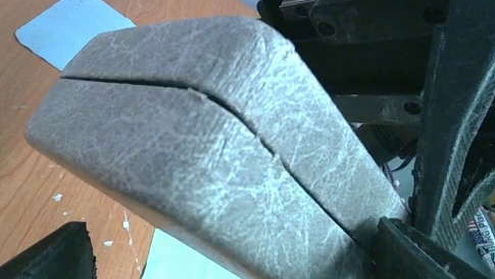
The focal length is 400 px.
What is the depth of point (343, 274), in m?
0.086
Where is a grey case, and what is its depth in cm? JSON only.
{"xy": [198, 120], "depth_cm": 6.5}
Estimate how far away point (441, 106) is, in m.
0.104
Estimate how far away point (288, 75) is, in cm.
7.1
